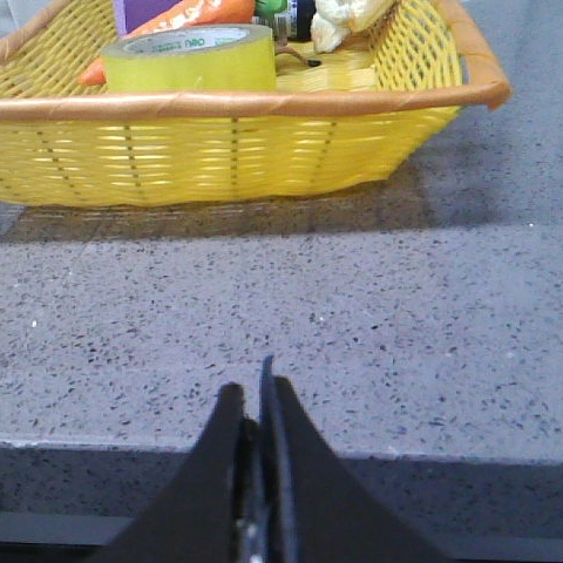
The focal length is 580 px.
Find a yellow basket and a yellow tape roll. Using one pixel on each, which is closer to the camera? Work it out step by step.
Yellow basket: pixel (169, 147), depth ≈ 25.6 cm
Yellow tape roll: pixel (191, 59), depth ≈ 32.6 cm
Compare the depths: 25.6 < 32.6
Closer: yellow basket
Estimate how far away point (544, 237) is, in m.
0.253
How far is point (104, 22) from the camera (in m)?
0.514
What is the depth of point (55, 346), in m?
0.221
